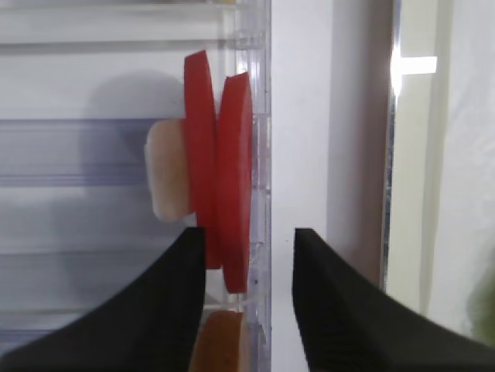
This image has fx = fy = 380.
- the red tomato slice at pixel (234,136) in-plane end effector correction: left 0.2 in, up 1.5 in
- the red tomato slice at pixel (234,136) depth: 4.4 in
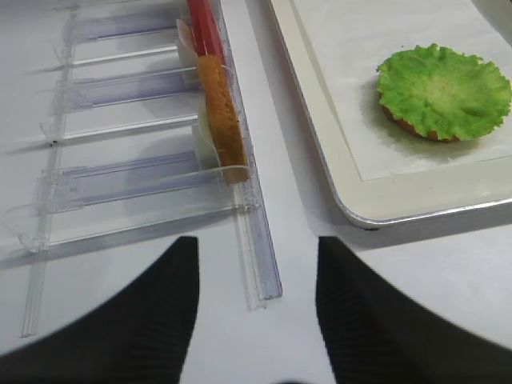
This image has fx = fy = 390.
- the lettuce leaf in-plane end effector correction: right 6.8 in, up 0.3 in
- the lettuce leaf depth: 13.8 in
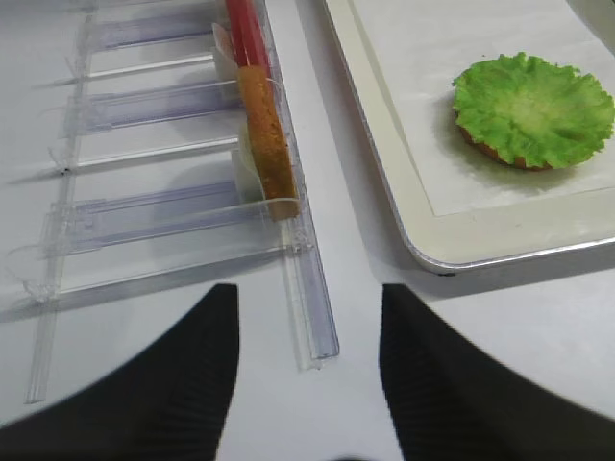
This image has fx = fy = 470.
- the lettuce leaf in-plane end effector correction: right 6.9 in, up 0.3 in
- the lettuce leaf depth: 13.8 in
